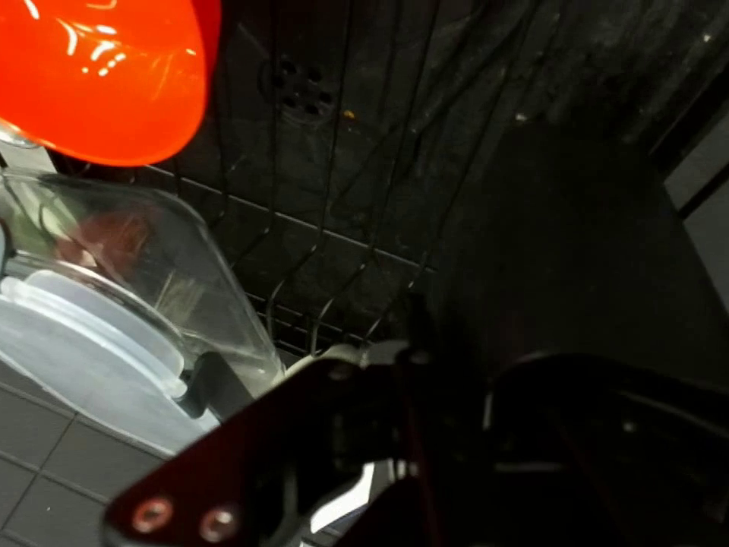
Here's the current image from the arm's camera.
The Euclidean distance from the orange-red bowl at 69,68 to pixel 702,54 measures 0.21 m.
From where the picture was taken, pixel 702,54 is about 0.18 m away.
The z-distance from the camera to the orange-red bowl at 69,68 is 0.20 m.
